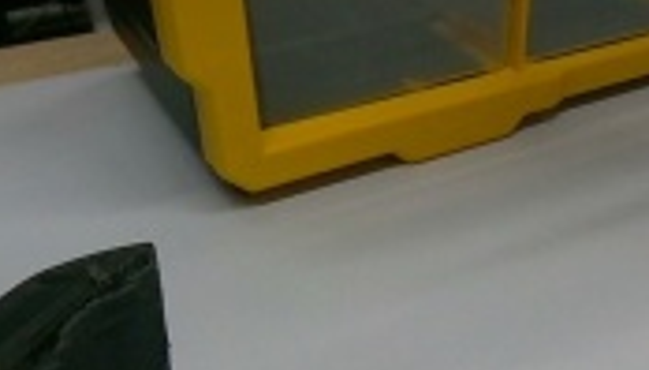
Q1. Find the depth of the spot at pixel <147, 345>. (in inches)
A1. 3.5 in.

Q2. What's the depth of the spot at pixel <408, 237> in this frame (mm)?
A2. 298 mm.

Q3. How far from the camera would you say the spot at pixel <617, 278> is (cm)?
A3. Estimated at 26.9 cm.

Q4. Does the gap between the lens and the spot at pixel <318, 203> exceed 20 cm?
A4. Yes

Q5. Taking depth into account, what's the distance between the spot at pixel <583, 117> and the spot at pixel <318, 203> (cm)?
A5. About 13.6 cm, straight-line.

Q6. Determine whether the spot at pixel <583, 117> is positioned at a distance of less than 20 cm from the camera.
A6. No

